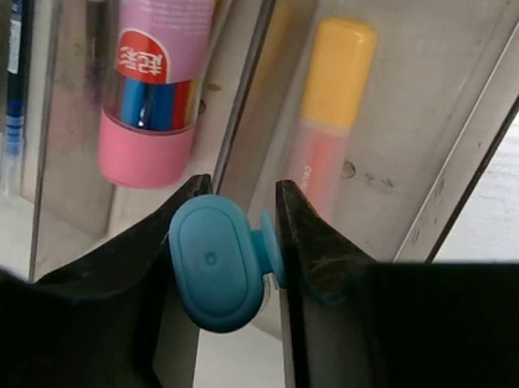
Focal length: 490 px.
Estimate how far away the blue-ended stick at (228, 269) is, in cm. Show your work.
Physical span ≈ 2.6 cm
Edges: (215, 195), (239, 329)
Span in the image = √((239 − 215)² + (329 − 195)²) = 136 px
Depth = focal length × physical span ÷ span in the image = 490 × 2.6 ÷ 136 = 9.4 cm
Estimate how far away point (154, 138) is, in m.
0.21
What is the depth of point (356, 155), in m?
0.22
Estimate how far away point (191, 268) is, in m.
0.09
